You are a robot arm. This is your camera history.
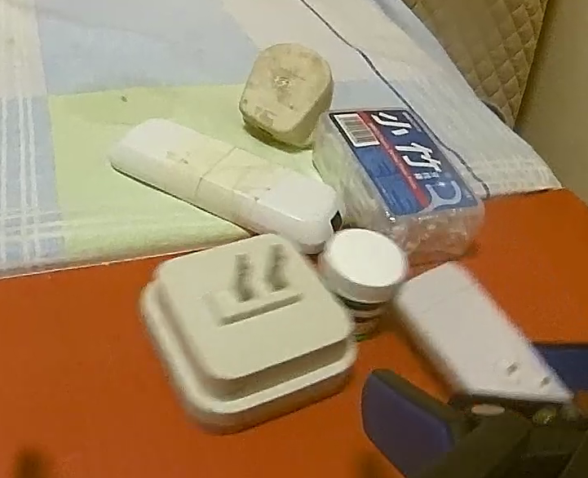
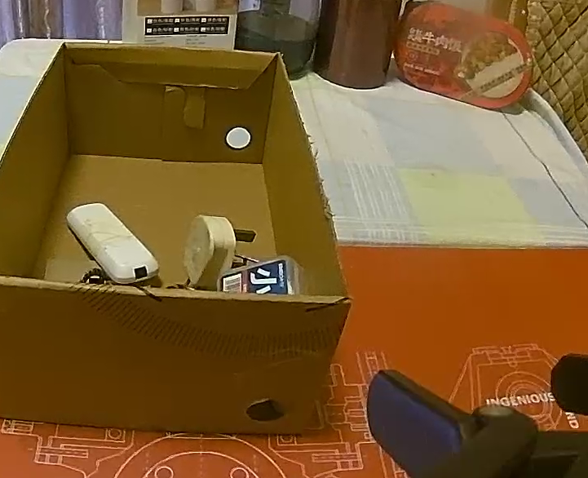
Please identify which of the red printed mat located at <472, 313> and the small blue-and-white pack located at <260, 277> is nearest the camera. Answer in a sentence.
Comparing the red printed mat located at <472, 313> and the small blue-and-white pack located at <260, 277>, the smaller distance from the camera belongs to the small blue-and-white pack.
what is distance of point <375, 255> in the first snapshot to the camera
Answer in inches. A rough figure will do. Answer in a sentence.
Measured from the camera, point <375, 255> in the first snapshot is 9 inches away.
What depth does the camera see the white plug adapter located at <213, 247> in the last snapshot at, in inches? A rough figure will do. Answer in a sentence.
From where the picture was taken, the white plug adapter located at <213, 247> in the last snapshot is about 16 inches away.
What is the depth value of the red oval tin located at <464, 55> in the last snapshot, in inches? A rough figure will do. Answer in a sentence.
Looking through the camera, the red oval tin located at <464, 55> in the last snapshot is about 32 inches away.
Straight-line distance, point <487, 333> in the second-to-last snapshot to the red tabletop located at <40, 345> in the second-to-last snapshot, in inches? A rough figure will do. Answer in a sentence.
The estimated distance from the red tabletop located at <40, 345> in the second-to-last snapshot to point <487, 333> in the second-to-last snapshot is 7 inches.
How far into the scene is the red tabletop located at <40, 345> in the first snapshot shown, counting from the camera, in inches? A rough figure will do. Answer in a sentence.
From where the picture was taken, the red tabletop located at <40, 345> in the first snapshot shown is about 8 inches away.
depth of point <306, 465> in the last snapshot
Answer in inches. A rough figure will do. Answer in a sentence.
The photo places point <306, 465> in the last snapshot at a depth of 15 inches.
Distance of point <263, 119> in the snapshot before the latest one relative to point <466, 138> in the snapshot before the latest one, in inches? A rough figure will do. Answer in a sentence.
The distance of point <466, 138> in the snapshot before the latest one from point <263, 119> in the snapshot before the latest one is about 5 inches.
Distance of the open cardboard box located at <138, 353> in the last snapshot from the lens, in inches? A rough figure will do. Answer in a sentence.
The open cardboard box located at <138, 353> in the last snapshot has a depth from the camera of 13 inches.
